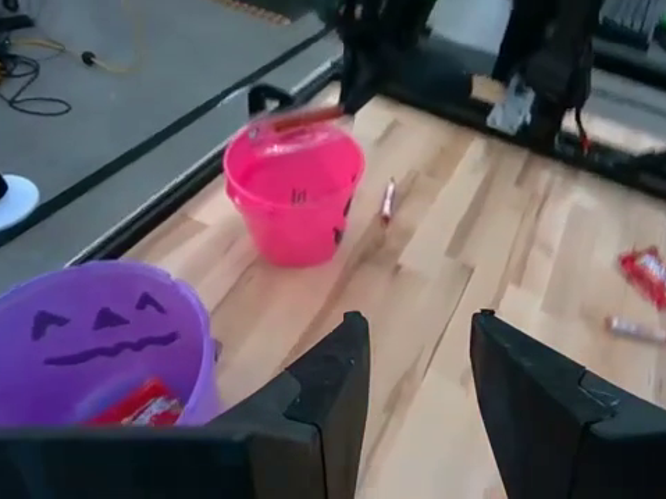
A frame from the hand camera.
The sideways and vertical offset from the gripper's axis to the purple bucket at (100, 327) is 25 cm left and 13 cm down.
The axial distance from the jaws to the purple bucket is 23 cm.
